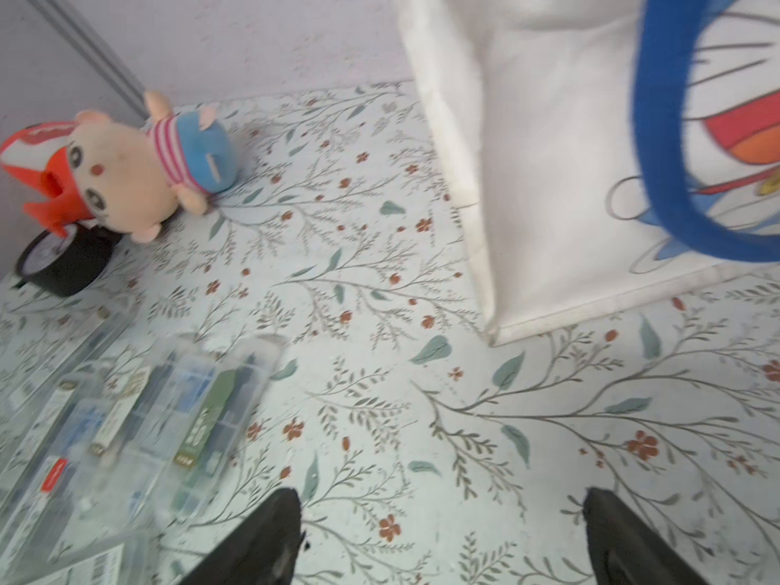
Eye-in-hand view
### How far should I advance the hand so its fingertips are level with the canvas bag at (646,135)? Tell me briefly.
About 9.0 cm along the axis.

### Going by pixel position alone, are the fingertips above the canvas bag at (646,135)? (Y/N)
N.

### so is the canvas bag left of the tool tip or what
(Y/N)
N.

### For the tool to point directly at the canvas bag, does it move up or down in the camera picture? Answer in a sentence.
It's up.

